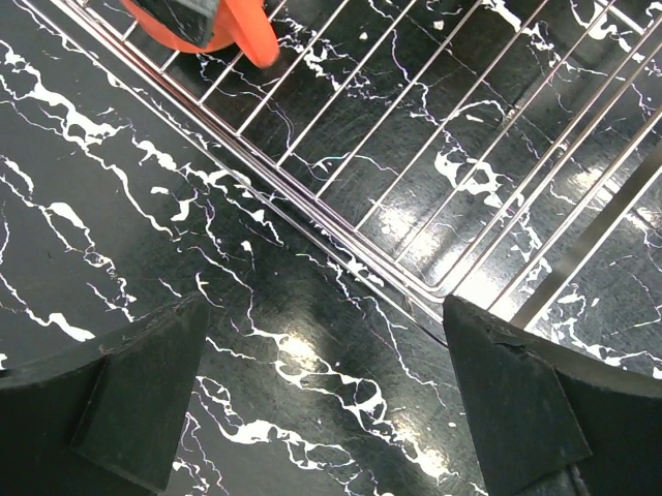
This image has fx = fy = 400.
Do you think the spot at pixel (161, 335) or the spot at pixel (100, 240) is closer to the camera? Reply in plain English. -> The spot at pixel (161, 335) is closest.
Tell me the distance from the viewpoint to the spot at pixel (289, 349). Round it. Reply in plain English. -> 10 in.
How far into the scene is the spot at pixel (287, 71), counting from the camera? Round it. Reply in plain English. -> About 10 in.
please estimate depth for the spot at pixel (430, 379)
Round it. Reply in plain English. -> 10 in.
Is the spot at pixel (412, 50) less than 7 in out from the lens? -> no
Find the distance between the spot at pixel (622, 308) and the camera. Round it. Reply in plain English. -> Maybe 10 in.
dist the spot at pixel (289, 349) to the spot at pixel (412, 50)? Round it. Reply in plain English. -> Somewhere around 8 in.
